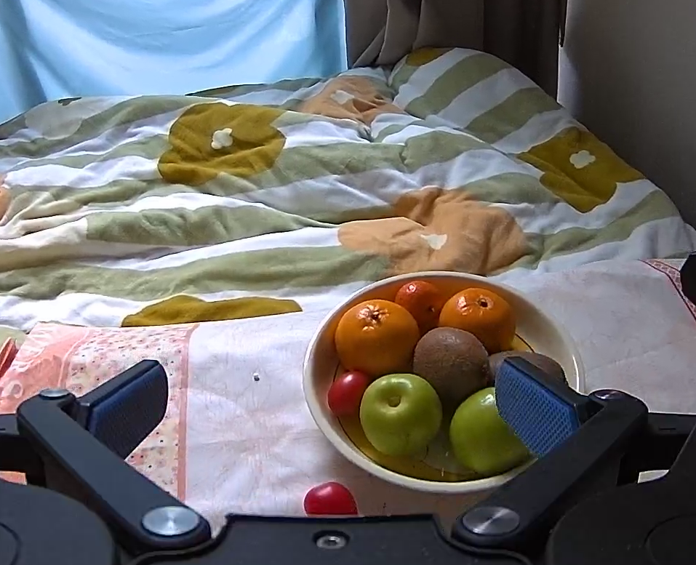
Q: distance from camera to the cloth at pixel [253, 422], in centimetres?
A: 39.1 cm
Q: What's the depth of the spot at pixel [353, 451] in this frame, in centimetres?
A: 33.2 cm
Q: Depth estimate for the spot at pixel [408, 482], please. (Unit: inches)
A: 12.2 in
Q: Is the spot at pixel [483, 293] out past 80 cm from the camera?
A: nope
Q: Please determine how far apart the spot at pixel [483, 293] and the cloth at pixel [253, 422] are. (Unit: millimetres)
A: 200 mm
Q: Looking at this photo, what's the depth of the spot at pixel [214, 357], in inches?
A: 17.3 in
